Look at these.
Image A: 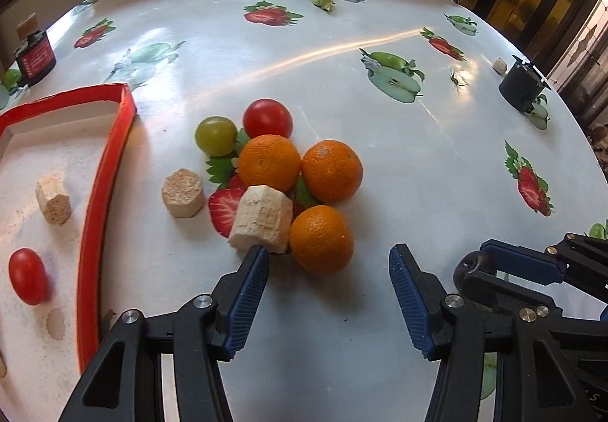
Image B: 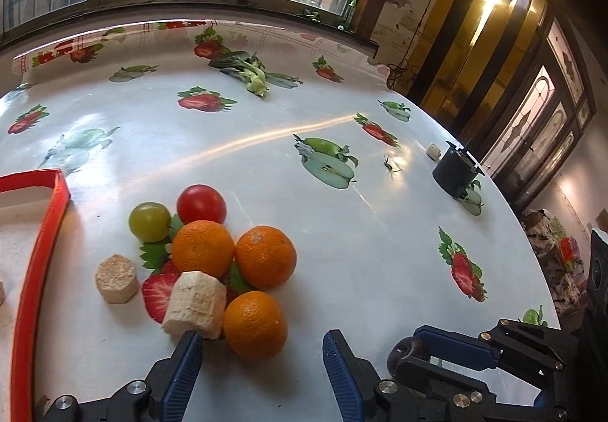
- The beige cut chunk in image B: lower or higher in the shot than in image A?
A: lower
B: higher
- A
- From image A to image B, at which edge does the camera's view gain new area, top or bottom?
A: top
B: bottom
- A
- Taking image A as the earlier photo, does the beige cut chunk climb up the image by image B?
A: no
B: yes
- A
